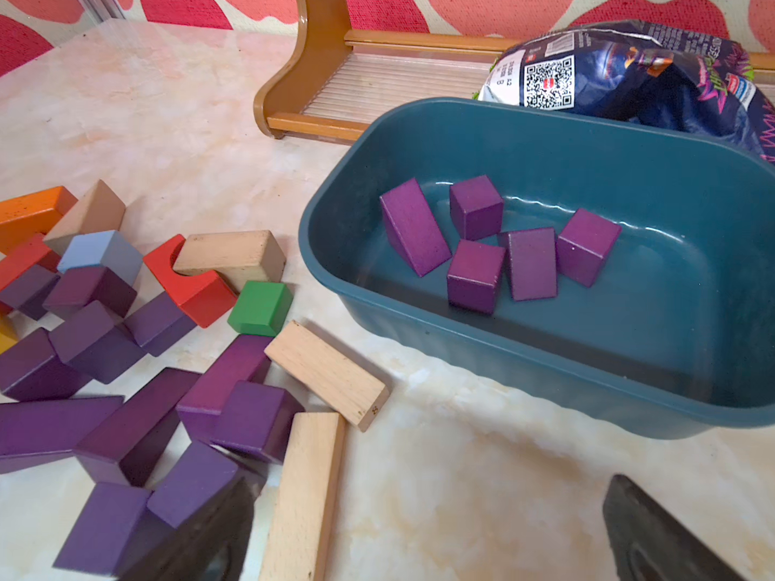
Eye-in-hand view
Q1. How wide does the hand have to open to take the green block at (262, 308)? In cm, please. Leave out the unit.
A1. 3.3

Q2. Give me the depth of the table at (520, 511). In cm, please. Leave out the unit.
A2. 17.3

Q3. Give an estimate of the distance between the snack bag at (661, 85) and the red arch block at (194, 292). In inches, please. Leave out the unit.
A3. 12.7

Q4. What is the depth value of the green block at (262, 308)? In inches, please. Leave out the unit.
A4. 9.2

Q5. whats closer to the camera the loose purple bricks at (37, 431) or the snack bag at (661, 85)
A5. loose purple bricks

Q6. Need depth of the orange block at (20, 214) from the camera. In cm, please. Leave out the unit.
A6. 28.1

